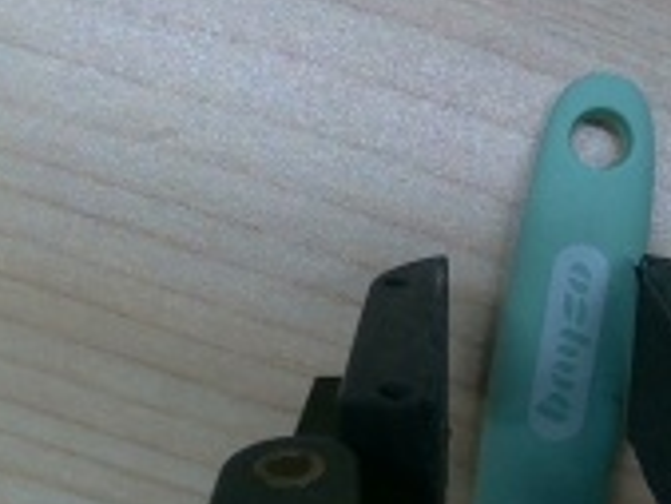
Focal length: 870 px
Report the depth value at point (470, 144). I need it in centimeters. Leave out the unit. 11.7
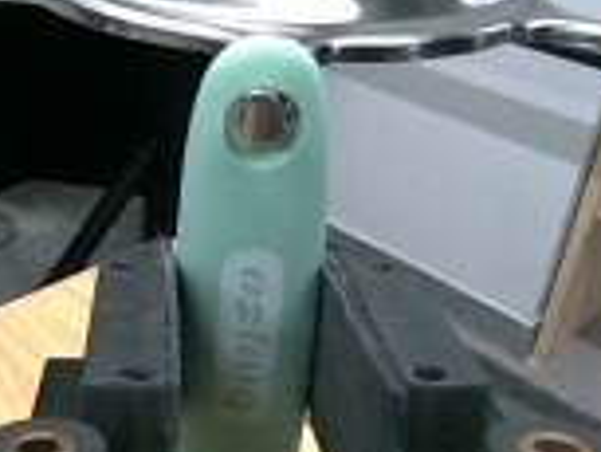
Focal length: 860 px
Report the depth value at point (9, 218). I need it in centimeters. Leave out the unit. 199.9
